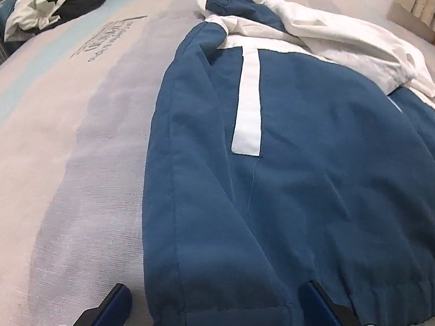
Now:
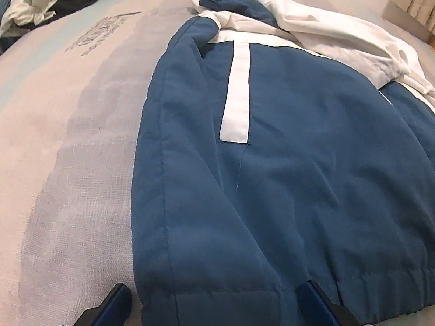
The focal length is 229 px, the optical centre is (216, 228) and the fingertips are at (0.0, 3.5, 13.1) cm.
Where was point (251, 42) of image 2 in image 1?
[260, 47]
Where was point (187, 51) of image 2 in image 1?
[195, 60]
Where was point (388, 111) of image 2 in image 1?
[398, 119]
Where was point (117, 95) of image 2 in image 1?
[128, 103]
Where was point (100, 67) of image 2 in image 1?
[108, 73]
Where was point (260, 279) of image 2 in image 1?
[270, 295]
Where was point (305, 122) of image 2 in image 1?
[317, 132]
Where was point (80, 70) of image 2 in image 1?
[88, 76]
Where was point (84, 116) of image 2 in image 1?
[94, 124]
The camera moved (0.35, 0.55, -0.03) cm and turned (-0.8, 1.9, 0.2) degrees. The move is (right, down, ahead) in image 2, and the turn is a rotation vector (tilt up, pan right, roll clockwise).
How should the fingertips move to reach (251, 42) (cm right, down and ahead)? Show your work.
Same point in image 1: (260, 47)
Lens distortion: too large to triangulate
Estimated depth ≈ 19.5 cm
Right of the camera ≈ 4.1 cm
Down from the camera ≈ -21.4 cm
From the fingertips = (right, down, depth) − fingertips = (4.1, -21.4, 19.5) − (0.0, 3.5, 13.1) = (4.1, -24.9, 6.4) cm
Between the fingers? no
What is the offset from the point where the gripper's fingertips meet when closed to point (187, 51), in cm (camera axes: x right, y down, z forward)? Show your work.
Same point in image 1: (195, 60)
Lens distortion: too large to triangulate
Estimated depth ≈ 13.7 cm
Right of the camera ≈ -2.2 cm
Down from the camera ≈ -13.7 cm
From the fingertips = (right, down, depth) − fingertips = (-2.2, -13.7, 13.7) − (0.0, 3.5, 13.1) = (-2.2, -17.2, 0.6) cm
Between the fingers? no
